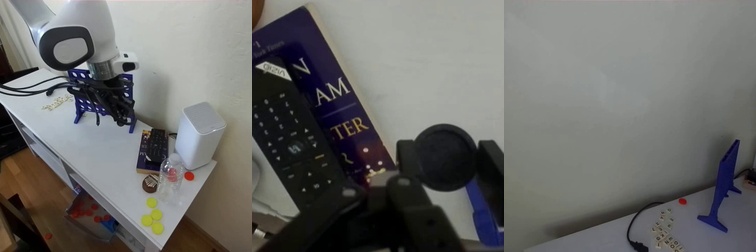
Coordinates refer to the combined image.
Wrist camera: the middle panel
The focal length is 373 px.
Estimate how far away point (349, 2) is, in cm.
29.7
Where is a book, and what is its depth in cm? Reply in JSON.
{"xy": [338, 90], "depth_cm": 30.1}
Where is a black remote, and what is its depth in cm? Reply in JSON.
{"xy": [293, 136], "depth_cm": 29.3}
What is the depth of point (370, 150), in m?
0.321
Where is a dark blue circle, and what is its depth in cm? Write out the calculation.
Location: (445, 158)
Edge pixels: (444, 123), (444, 191)
Size in pixels = 191 - 123 = 68 px
Actual size ≈ 3.1 cm
Depth = focal length × actual size / size in pixels = 373 × 3.1 / 68 = 17.0 cm
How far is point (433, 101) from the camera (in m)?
0.324
